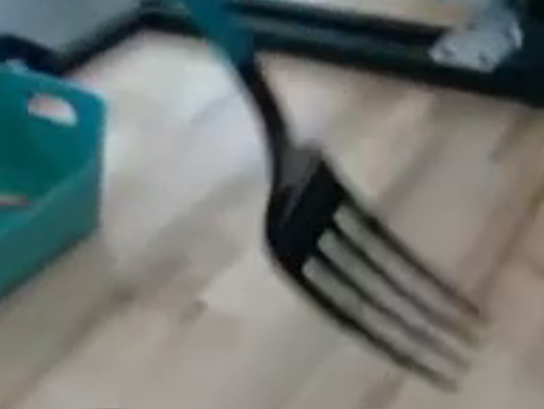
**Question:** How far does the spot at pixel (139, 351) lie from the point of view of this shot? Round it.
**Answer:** Roughly 49 cm from the viewpoint.

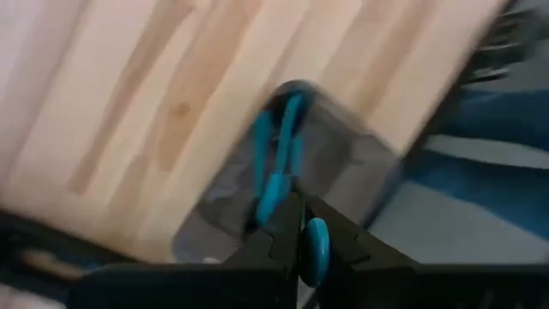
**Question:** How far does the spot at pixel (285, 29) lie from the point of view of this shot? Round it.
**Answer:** Roughly 29 cm from the viewpoint.

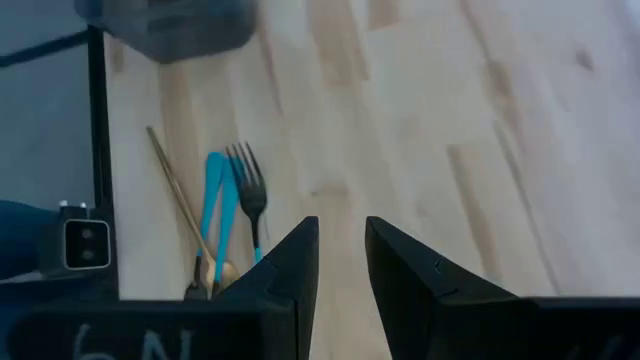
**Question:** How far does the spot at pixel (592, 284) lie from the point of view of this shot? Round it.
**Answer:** Roughly 24 cm from the viewpoint.

